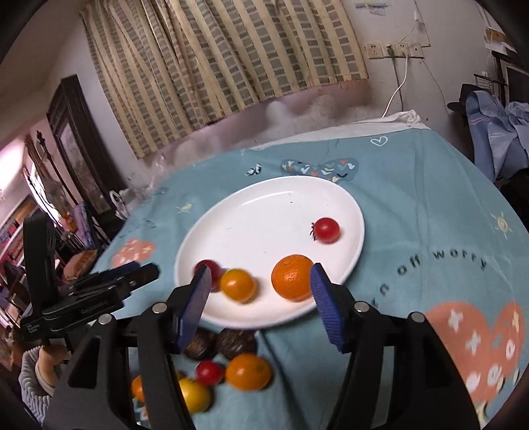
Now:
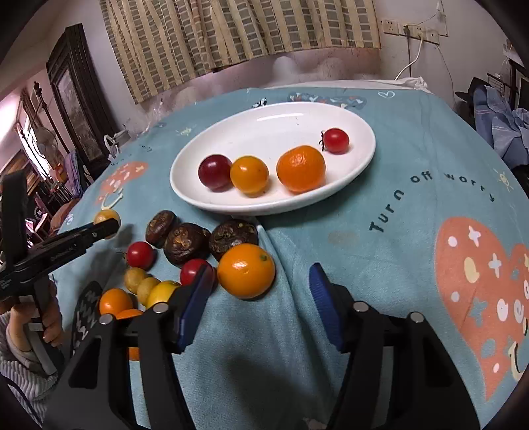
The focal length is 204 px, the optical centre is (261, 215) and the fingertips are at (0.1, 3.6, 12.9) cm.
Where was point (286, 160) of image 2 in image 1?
[279, 273]
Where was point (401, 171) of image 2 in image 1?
[390, 260]
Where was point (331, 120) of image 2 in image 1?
[321, 203]
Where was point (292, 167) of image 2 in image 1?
[281, 281]
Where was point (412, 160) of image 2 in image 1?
[402, 244]
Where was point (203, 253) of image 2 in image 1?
[213, 353]
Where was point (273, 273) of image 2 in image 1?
[270, 376]
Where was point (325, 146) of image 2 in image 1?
[317, 237]
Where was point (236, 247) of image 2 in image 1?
[239, 357]
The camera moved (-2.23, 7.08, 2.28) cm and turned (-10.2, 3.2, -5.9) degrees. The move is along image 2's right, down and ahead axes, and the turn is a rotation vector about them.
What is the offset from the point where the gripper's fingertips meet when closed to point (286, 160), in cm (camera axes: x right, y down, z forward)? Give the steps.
Match in image 1: (279, 273)
Lens distortion: small
Without the rotation = (279, 273) rotated by (10.2, -3.2, 5.9) degrees = (263, 236)
Shift in y = 236 − 160 = 76 px
Pixels from centre = 236 − 215 = 21 px
Depth = (focal length × move down − pixels from centre × move ahead) ÷ shift = (204 × 7.08 − 21 × 2.28) ÷ 76 = (1444.32 − 47.88) ÷ 76 = 1396.44 ÷ 76 = 18.4 cm
Right of the camera ≈ 2.3 cm
Down from the camera ≈ -5.1 cm
From the fingertips = (right, down, depth) − fingertips = (2.3, -5.1, 18.4) − (0.1, 3.6, 12.9) = (2.2, -8.7, 5.5) cm
Between the fingers? no
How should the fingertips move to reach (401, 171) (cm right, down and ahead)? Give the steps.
Match in image 1: (390, 260)
Lens distortion: too large to triangulate
Depth ≈ 16.1 cm
Right of the camera ≈ 13.7 cm
Down from the camera ≈ -4.3 cm
From the fingertips = (right, down, depth) − fingertips = (13.7, -4.3, 16.1) − (0.1, 3.6, 12.9) = (13.6, -7.9, 3.2) cm
Between the fingers? no
